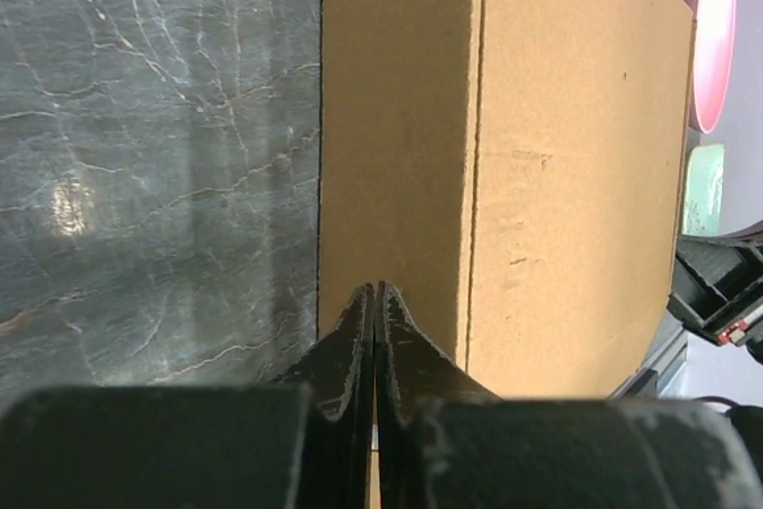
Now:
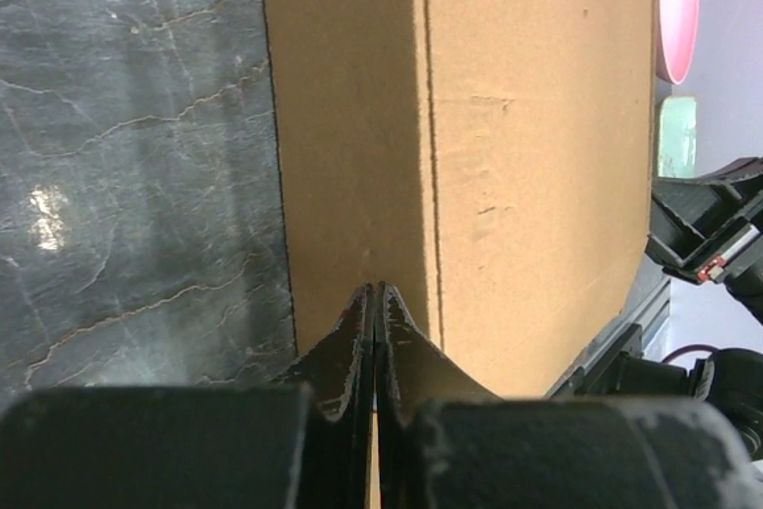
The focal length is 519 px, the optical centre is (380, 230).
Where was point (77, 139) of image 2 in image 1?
[141, 212]
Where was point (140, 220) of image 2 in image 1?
[191, 286]
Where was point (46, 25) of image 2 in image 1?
[123, 109]
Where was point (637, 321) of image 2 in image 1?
[652, 366]
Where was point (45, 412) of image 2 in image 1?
on the gripper
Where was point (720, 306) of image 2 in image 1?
[738, 354]
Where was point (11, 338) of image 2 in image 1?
hidden
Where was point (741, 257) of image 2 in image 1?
out of view
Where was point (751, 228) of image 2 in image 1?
out of view
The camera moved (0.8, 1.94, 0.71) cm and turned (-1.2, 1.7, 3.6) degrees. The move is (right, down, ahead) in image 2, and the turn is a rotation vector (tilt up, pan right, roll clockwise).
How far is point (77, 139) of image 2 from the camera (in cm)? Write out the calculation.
Same point in image 1: (141, 212)
Lens distortion: small
Without the rotation = (141, 212) rotated by (1.2, -1.7, -3.6) degrees = (121, 217)
Parallax in y = 217 - 139 = 78 px
Pixels from centre = 217 - 230 = -13 px
Depth = (focal length * move down - pixels from centre * move ahead) / parallax = (519 * 1.94 - (-13) * 0.71) / 78 = (1006.86 - (-9.23)) / 78 = 1016.09 / 78 = 13.0 cm
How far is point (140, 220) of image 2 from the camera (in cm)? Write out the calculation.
Same point in image 1: (191, 286)
Lens distortion: small
Without the rotation = (191, 286) rotated by (1.2, -1.7, -3.6) degrees = (177, 288)
Parallax in y = 288 - 220 = 68 px
Pixels from centre = 288 - 230 = 58 px
Depth = (focal length * move down - pixels from centre * move ahead) / parallax = (519 * 1.94 - 58 * 0.71) / 68 = (1006.86 - 41.18) / 68 = 965.68 / 68 = 14.2 cm
